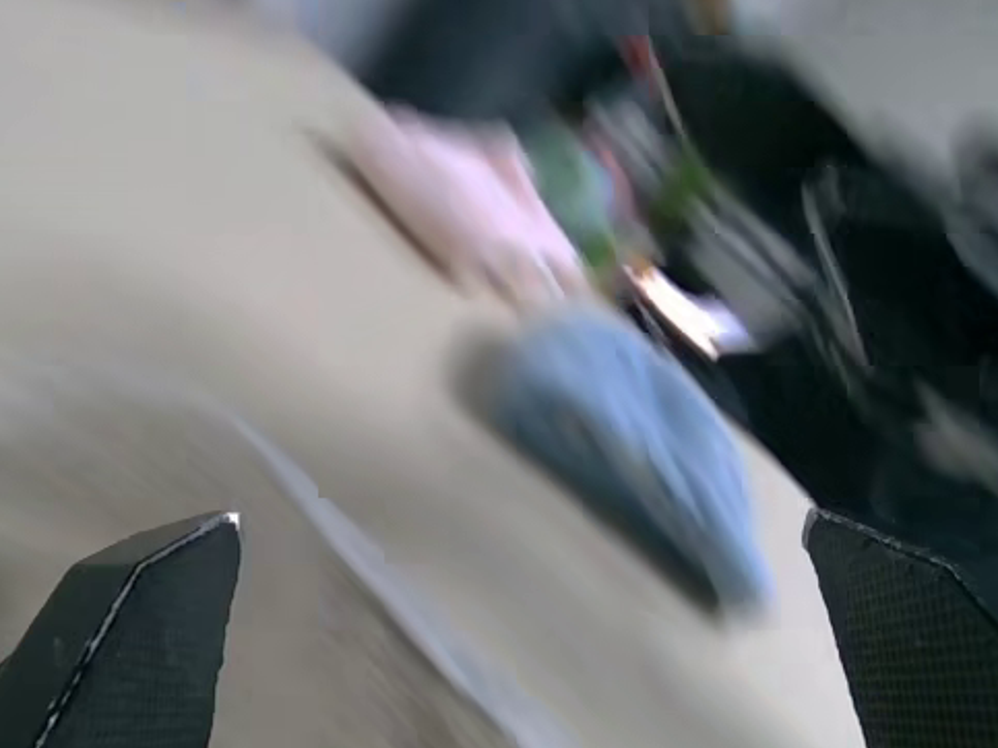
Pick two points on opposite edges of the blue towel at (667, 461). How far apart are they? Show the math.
Actual size ≈ 15.4 cm
Edge pixels: (519, 340), (752, 531)
Apparent size = √((752 - 519)² + (531 - 340)²) = 301 px
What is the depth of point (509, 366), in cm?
46.0
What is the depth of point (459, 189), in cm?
51.4
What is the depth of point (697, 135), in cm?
17.8
